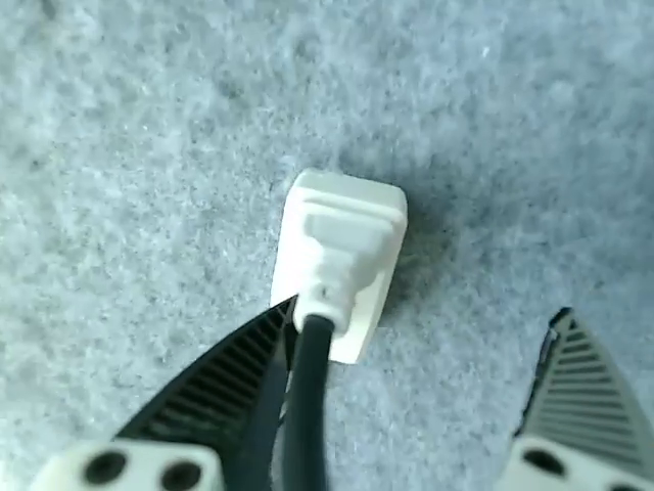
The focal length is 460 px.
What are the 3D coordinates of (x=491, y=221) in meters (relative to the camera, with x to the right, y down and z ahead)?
(0.045, -0.006, 0.127)

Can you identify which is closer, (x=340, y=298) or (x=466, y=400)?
(x=340, y=298)

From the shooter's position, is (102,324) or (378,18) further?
(102,324)

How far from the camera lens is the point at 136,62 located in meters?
0.12

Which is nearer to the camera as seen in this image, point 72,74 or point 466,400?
point 72,74

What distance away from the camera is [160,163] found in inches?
4.96

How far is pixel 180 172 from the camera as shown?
127 millimetres

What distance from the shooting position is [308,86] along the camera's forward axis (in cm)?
11.6

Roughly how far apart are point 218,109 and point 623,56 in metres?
0.10

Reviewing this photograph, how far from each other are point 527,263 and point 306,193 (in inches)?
2.64

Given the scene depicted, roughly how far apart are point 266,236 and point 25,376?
101 mm

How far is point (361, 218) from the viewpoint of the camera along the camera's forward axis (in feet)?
0.37

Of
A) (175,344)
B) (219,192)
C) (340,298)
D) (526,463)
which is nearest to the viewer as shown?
(526,463)

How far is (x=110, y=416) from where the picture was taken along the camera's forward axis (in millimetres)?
163

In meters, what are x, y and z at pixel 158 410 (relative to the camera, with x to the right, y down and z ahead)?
(-0.031, 0.031, 0.086)

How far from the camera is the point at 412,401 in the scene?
154 millimetres

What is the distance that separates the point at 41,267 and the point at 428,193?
0.384ft

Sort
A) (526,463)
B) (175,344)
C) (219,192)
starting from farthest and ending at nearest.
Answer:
(175,344)
(219,192)
(526,463)

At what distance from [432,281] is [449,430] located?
5.7 centimetres

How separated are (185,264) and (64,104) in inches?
2.07

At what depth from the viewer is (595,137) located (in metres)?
0.12

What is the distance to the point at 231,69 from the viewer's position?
11.6 cm

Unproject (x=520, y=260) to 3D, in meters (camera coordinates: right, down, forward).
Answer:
(0.055, 0.004, 0.131)
